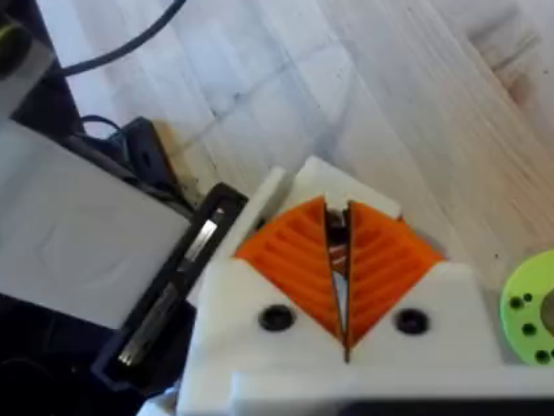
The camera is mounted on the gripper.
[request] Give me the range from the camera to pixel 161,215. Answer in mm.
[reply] About 214 mm.
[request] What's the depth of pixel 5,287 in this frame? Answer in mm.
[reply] About 191 mm.
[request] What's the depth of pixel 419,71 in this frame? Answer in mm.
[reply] About 391 mm.
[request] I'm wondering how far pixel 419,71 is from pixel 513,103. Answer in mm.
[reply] About 81 mm.
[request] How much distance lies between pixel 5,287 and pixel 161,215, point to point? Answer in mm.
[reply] About 60 mm.
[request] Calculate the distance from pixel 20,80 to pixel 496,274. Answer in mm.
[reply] About 318 mm.
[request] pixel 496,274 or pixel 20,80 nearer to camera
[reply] Pixel 20,80.
